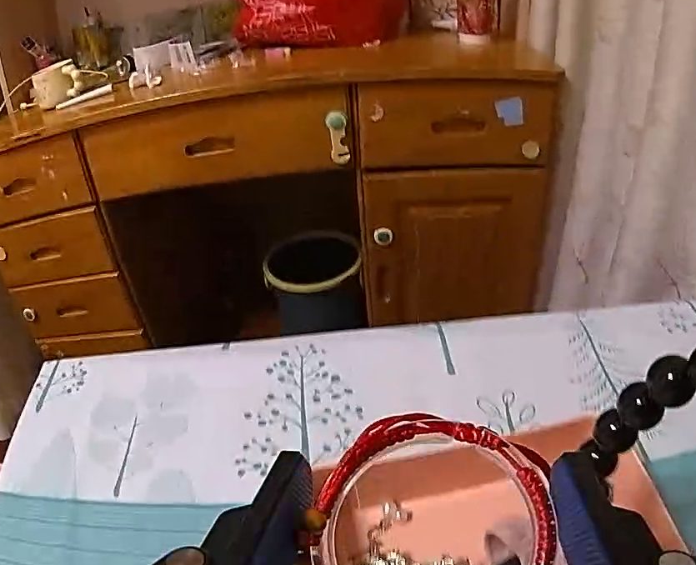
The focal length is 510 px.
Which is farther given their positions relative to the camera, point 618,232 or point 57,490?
point 618,232

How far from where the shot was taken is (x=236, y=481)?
0.289 metres

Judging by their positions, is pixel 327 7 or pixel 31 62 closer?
pixel 327 7

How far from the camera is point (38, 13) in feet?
3.327

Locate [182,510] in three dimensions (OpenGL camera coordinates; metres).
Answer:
(-0.103, -0.132, -0.275)

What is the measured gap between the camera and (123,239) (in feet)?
3.213

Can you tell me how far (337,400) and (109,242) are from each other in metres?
0.788

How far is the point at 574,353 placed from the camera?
13.40 inches

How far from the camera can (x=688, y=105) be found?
1.467 ft

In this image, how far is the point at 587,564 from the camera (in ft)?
0.262

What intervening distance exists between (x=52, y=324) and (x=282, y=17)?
32.34 inches

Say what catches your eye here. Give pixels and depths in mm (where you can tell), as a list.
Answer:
- tree-print tablecloth (194, 403): 342 mm
- red cord bracelet (453, 432)
- wooden desk (277, 137): 824 mm
- pink tray (628, 503)

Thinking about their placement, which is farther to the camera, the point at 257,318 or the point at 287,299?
the point at 257,318

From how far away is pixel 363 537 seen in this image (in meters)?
0.249

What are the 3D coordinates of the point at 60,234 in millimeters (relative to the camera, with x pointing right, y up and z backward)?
(-584, 108, -920)

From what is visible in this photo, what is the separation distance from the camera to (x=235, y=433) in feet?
1.043

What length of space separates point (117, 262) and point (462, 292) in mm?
702

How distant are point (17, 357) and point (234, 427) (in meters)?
1.090
